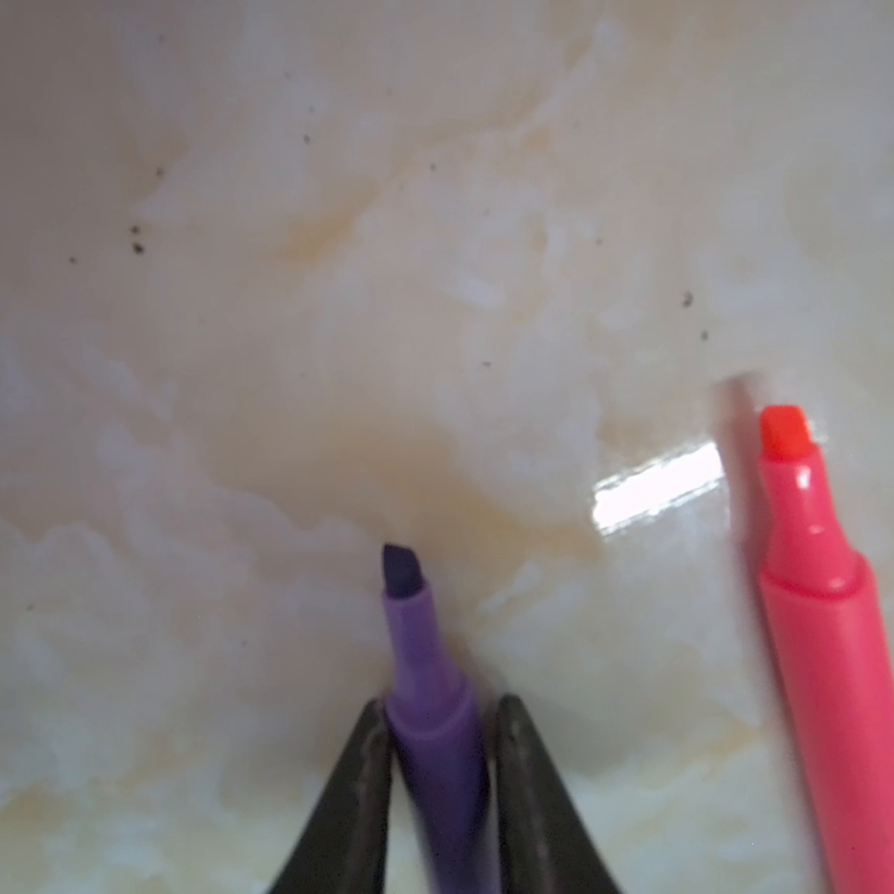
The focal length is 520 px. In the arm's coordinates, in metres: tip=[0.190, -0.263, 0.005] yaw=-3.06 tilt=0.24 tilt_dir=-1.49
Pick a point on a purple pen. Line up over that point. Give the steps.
Purple pen: at (431, 700)
Going straight down, the gripper lands at: (443, 722)
Gap right in the picture ~ -0.002 m
Gap up in the picture ~ 0.013 m
Picture right, in the arm's axes = (cos(yaw), sin(yaw)) = (cos(-3.06), sin(-3.06)) = (-0.997, -0.082)
Picture up, in the arm's axes = (-sin(yaw), cos(yaw)) = (0.082, -0.997)
Move = gap right * picture right + gap up * picture up = -0.002 * (-0.997, -0.082) + 0.013 * (0.082, -0.997) = (0.003, -0.013) m
Target = tip + move = (0.190, -0.263) + (0.003, -0.013) = (0.193, -0.276) m
Distance to move = sqrt(0.003**2 + (-0.013)**2) = 0.013 m
Lined up to begin with (within 0.02 m)? 0.013 < 0.02, so yes
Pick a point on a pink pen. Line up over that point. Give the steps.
Pink pen: at (819, 590)
Going straight down, the gripper lands at: (443, 722)
Gap right in the picture ~ 0.054 m
Gap up in the picture ~ 0.033 m
Picture right, in the arm's axes = (cos(yaw), sin(yaw)) = (cos(-3.06), sin(-3.06)) = (-0.997, -0.082)
Picture up, in the arm's axes = (-sin(yaw), cos(yaw)) = (0.082, -0.997)
Move = gap right * picture right + gap up * picture up = 0.054 * (-0.997, -0.082) + 0.033 * (0.082, -0.997) = (-0.051, -0.037) m
Target = tip + move = (0.190, -0.263) + (-0.051, -0.037) = (0.139, -0.300) m
Distance to move = sqrt((-0.051)**2 + (-0.037)**2) = 0.063 m
Lined up to begin with (within 0.02 m)? 0.063 >= 0.02, so no
